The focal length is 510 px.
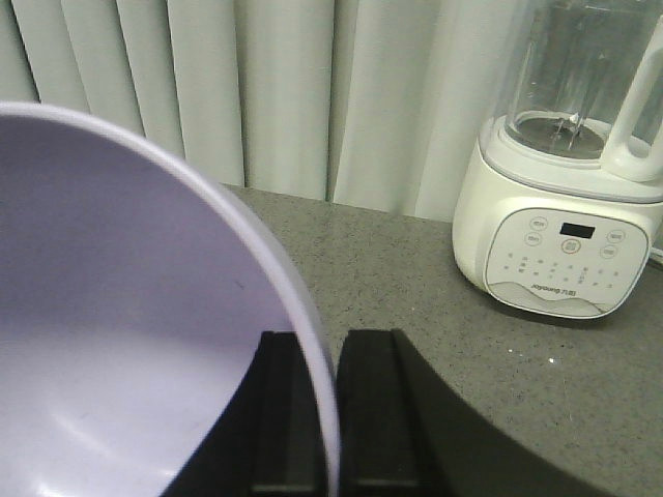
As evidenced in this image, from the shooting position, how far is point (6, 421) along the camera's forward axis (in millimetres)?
156

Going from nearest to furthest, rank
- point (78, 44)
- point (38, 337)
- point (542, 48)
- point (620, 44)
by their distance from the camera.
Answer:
1. point (38, 337)
2. point (620, 44)
3. point (542, 48)
4. point (78, 44)

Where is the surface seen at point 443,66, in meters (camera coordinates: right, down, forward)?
(0.142, -0.210, 0.656)

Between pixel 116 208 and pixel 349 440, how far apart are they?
9.4cm

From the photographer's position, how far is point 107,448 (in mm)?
164

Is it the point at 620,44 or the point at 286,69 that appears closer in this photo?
the point at 620,44

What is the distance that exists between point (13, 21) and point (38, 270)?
0.785 meters

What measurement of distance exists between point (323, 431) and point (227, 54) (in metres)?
0.683

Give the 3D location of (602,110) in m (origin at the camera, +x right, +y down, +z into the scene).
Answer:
(0.276, -0.124, 0.529)

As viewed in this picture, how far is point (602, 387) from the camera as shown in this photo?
52.0cm

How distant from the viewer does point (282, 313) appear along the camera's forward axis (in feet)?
0.440

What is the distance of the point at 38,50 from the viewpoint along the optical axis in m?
0.751

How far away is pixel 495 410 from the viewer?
490 mm

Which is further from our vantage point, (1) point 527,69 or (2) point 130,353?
(1) point 527,69

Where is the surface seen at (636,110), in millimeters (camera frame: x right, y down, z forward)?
(299, -119, 509)

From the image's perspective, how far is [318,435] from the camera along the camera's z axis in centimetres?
7.9

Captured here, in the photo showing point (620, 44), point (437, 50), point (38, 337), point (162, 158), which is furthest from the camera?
point (437, 50)

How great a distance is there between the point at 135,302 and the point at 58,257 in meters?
0.025

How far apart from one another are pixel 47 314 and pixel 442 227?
63.7 centimetres

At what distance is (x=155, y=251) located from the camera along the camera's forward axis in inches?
5.77

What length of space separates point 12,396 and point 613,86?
547mm

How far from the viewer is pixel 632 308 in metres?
0.623

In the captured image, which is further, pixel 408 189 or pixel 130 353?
pixel 408 189
